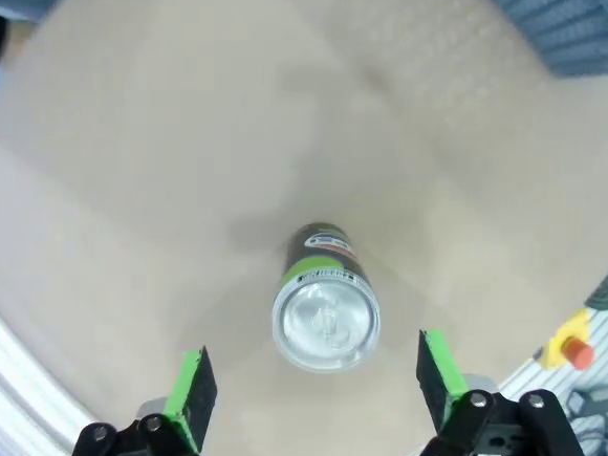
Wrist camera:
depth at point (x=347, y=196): 30.6 centimeters
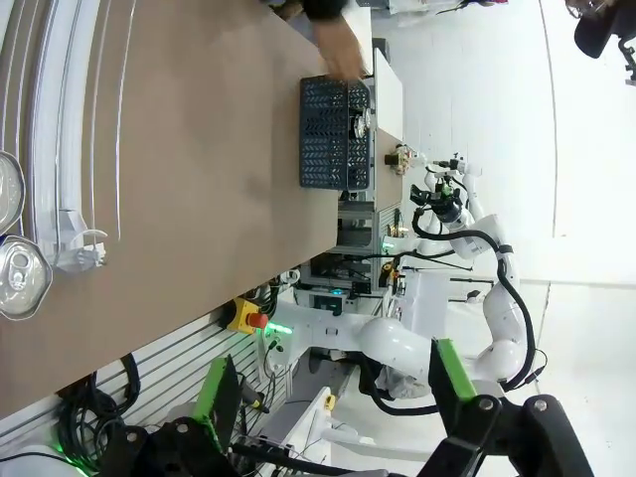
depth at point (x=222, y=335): 84.4 centimeters
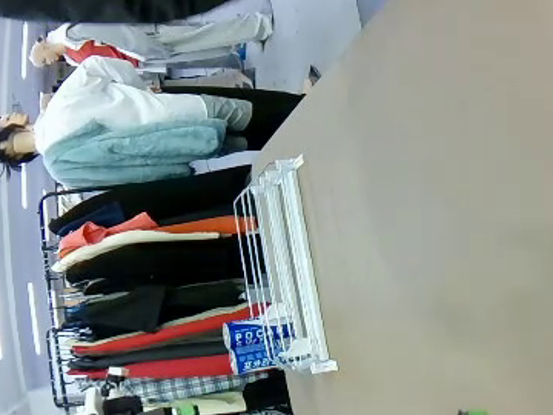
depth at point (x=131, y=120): 164.9 centimeters
